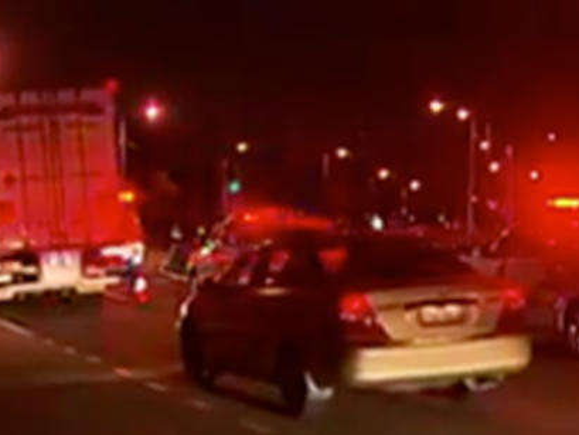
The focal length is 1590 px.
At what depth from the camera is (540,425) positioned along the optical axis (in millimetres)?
12845

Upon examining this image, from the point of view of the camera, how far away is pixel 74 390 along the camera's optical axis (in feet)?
52.2

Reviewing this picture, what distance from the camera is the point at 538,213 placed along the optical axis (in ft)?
77.5

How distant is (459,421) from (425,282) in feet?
3.89

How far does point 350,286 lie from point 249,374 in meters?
1.85

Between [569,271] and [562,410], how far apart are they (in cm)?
475

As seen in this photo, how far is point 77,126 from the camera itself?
29.0 metres

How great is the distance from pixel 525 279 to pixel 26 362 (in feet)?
20.1

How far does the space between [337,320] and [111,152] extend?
1675 cm

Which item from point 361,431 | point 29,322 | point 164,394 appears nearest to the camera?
point 361,431

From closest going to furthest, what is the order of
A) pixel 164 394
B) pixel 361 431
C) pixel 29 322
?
pixel 361 431 → pixel 164 394 → pixel 29 322

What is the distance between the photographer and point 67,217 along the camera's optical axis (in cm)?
2921

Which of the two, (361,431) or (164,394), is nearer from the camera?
(361,431)

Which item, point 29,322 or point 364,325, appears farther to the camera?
point 29,322

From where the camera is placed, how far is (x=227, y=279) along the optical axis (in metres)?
15.3

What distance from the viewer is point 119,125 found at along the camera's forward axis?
30.1 metres

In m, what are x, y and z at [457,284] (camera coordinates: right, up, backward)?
(1.42, -0.56, -13.42)

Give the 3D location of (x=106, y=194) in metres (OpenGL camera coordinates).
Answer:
(-3.36, 0.42, -29.22)

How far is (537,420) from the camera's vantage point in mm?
13174

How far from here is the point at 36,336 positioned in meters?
23.2

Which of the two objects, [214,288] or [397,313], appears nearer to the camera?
[397,313]

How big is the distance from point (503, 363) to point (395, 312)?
3.78 feet

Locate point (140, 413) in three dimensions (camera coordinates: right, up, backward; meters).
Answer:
(-1.32, -1.74, -14.06)
